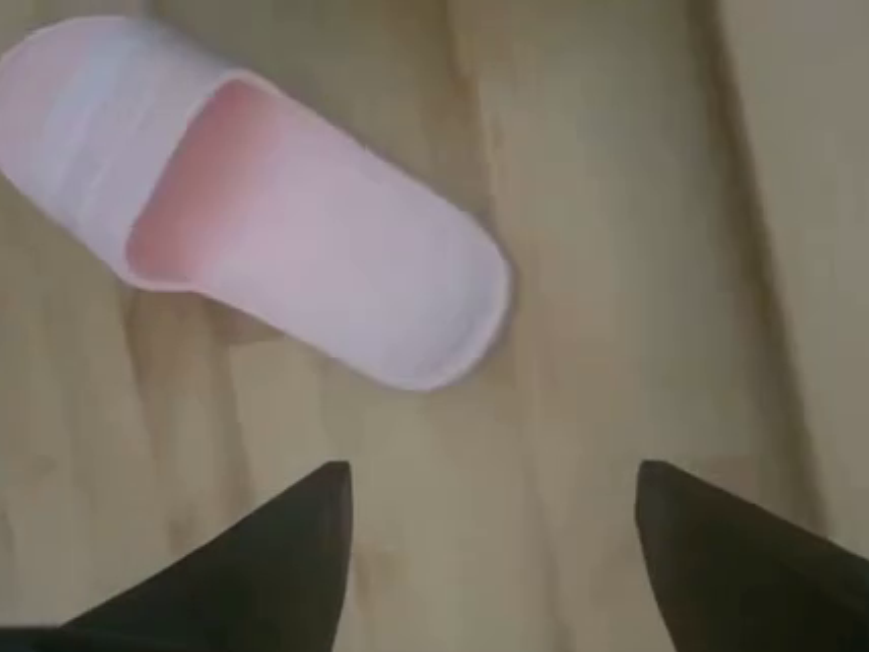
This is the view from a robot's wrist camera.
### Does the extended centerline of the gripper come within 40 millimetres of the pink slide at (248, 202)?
no

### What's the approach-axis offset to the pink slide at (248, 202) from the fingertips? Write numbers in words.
one hundred eighty-four millimetres

